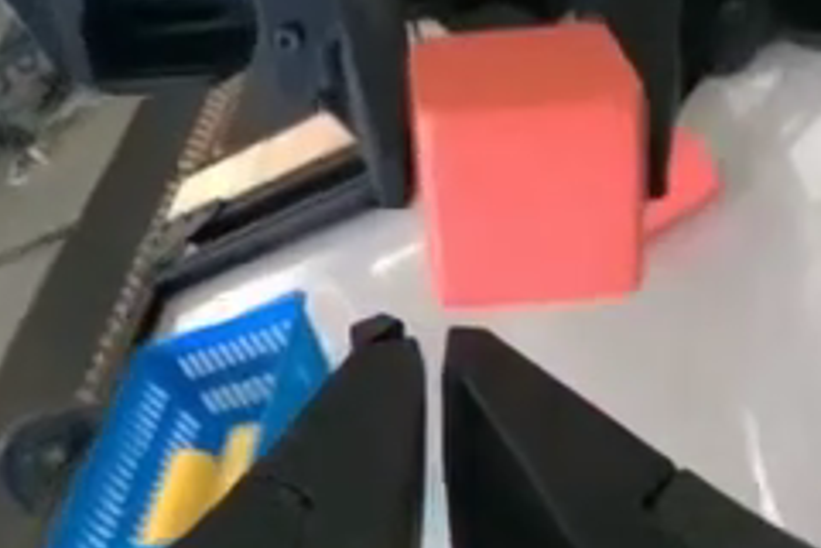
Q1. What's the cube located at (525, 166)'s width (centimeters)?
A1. 2.9cm

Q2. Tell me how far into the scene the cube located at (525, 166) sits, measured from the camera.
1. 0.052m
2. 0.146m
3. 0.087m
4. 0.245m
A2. 2. 0.146m

